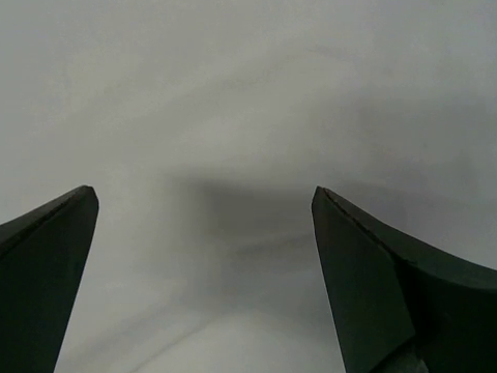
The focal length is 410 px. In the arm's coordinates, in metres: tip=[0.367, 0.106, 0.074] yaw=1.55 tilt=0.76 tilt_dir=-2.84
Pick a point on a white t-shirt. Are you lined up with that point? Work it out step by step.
White t-shirt: pixel (203, 58)
Where the gripper would land if it went straight down: (244, 164)
Error right in the picture ≈ -0.021 m
Error up in the picture ≈ 0.053 m
Picture right, in the arm's axes = (cos(yaw), sin(yaw)) = (cos(1.55), sin(1.55)) = (0.021, 1.000)
Picture up, in the arm's axes = (-sin(yaw), cos(yaw)) = (-1.000, 0.021)
Move = error right × picture right + error up × picture up = -0.021 × (0.021, 1.000) + 0.053 × (-1.000, 0.021) = (-0.053, -0.020) m
Target = tip + move = (0.367, 0.106) + (-0.053, -0.020) = (0.314, 0.086) m
Distance to move = √((-0.053)² + (-0.020)²) = 0.057 m
Lined up (within 0.02 m)? 0.057 ≥ 0.02, so no
